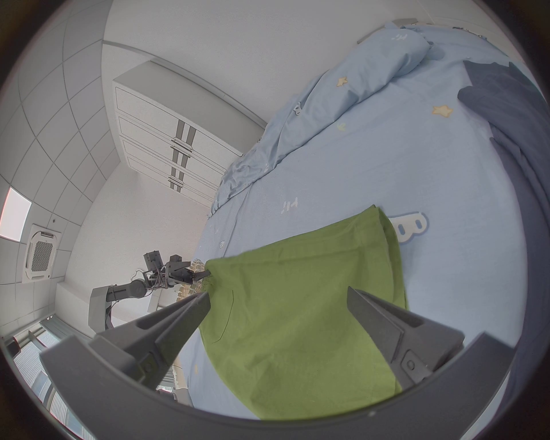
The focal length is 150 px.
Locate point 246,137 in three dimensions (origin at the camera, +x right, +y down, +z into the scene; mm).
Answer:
(-267, -808, 1308)

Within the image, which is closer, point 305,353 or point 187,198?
point 305,353

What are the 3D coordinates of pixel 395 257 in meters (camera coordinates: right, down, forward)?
(0.124, 0.037, 0.123)

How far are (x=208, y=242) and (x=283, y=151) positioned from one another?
0.689 m

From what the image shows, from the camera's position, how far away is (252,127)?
4.528ft

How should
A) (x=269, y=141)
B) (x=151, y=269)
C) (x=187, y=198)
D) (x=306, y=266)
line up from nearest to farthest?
1. (x=306, y=266)
2. (x=151, y=269)
3. (x=269, y=141)
4. (x=187, y=198)

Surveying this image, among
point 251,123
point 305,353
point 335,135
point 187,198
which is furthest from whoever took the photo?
point 187,198

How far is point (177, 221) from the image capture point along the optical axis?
9.375 feet

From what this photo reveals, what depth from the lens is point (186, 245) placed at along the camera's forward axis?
2.896m

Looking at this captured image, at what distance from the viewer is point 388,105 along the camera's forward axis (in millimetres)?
200

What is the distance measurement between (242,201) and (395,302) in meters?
0.621

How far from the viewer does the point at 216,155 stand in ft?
4.322

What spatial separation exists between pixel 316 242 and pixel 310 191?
124mm

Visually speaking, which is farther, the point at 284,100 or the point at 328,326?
the point at 284,100

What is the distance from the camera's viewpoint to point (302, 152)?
1.319 feet

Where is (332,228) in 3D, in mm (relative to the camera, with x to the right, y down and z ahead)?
(83, 11, 206)

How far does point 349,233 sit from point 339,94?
36.8cm

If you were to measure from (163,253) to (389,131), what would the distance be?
3.636m

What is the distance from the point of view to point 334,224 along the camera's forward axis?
20.7cm

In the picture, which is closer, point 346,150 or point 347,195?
point 347,195

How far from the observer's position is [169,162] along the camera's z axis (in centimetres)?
153.0

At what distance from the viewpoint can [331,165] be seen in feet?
0.893

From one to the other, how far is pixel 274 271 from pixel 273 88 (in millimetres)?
1522
